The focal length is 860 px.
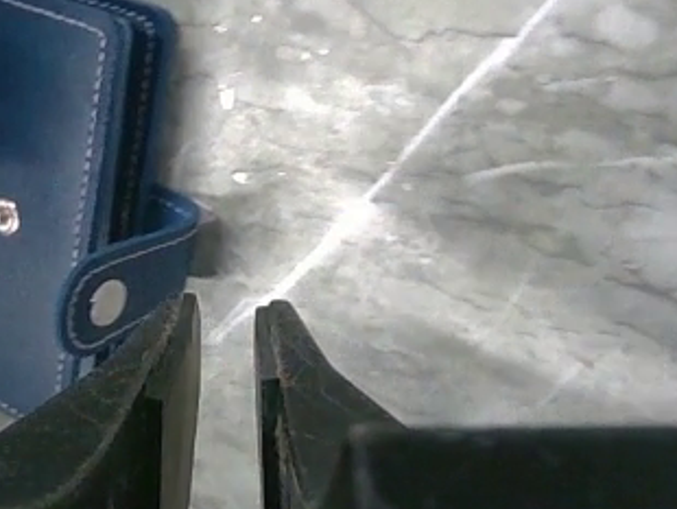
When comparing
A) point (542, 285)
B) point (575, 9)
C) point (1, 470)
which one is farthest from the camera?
point (542, 285)

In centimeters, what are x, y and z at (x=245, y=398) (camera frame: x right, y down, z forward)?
(-2.3, 3.5, 21.1)

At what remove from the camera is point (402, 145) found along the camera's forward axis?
0.564 ft

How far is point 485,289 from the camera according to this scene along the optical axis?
0.578ft

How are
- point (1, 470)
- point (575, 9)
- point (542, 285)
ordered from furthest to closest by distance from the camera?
point (542, 285) > point (575, 9) > point (1, 470)

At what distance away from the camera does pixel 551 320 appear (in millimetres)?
173

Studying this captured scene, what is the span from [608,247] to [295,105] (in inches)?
2.64

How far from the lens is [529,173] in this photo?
164 mm

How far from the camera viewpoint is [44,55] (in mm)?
171

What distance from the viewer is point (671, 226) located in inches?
6.24

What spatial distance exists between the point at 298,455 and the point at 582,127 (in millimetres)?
100

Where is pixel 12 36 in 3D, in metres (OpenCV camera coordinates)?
(-0.069, -0.046, 0.174)

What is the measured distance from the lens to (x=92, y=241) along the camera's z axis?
0.597 ft

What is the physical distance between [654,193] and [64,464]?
0.389 feet

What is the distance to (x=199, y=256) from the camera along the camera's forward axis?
0.201 m

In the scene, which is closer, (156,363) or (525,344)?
(156,363)

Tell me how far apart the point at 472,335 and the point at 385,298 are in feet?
0.064

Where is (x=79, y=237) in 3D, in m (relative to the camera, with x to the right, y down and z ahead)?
(-0.056, -0.004, 0.182)

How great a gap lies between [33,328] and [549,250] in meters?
0.116

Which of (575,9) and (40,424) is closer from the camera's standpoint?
(40,424)

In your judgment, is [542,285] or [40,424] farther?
[542,285]

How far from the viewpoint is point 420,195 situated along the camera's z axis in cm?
17.4

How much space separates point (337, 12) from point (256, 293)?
2.65 inches
